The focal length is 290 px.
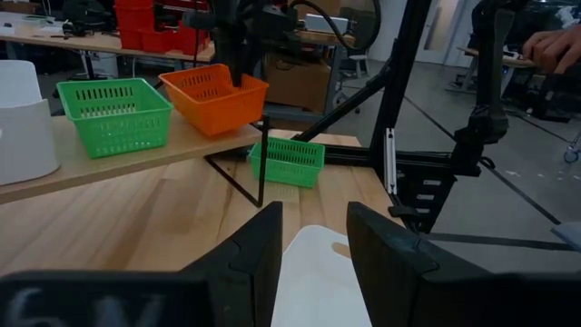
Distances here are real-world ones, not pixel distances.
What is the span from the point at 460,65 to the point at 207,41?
217.36 inches

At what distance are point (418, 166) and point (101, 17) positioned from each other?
9.832 ft

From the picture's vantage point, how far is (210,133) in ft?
1.359

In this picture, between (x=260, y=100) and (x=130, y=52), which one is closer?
(x=260, y=100)

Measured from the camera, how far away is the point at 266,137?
1.598 feet

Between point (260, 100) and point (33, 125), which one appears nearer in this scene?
point (33, 125)

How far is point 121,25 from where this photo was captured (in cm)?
189.5

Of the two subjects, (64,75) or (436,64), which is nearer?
(64,75)

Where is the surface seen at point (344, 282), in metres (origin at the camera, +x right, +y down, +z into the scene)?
(0.075, 0.167, 0.423)

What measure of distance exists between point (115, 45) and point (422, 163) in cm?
218.1

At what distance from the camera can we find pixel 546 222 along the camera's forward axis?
2.229 meters

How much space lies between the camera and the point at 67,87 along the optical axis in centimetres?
41.0

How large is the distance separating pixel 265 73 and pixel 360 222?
2391mm

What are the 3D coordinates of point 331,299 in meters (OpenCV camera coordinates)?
(0.053, 0.179, 0.394)

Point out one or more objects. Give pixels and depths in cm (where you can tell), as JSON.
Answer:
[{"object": "orange basket", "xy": [213, 95]}, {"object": "white basket", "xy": [317, 272], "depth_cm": 42.5}, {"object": "shelf", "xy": [108, 159], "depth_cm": 35.6}]

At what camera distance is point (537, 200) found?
2474 millimetres

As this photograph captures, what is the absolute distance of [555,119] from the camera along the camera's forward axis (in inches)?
178.81

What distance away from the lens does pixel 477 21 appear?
0.657 m
